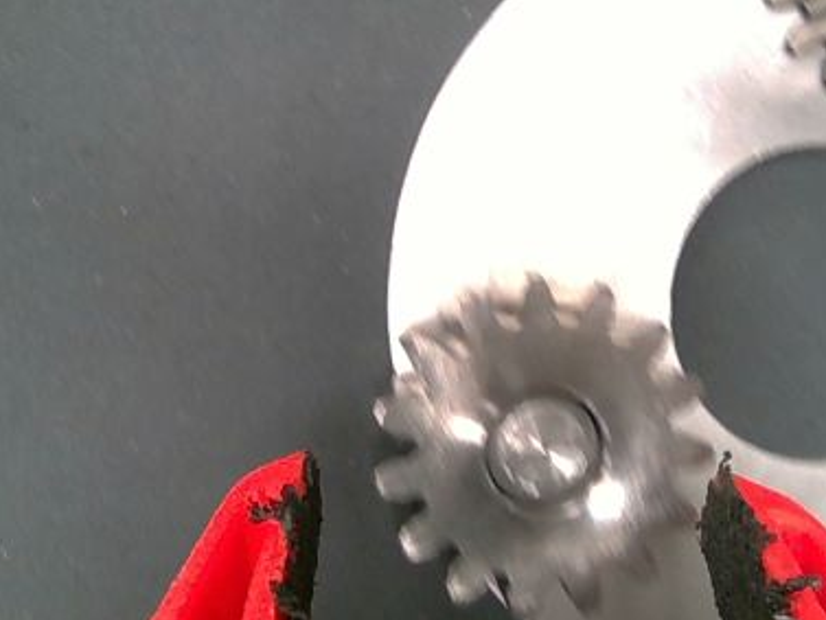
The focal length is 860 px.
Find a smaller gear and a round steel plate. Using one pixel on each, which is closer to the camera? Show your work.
Smaller gear: pixel (540, 445), depth ≈ 10.2 cm
Round steel plate: pixel (594, 169), depth ≈ 13.4 cm
Comparison: 10.2 < 13.4
Closer: smaller gear
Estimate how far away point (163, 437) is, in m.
0.14
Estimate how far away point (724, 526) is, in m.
0.10
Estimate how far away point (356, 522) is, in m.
0.14
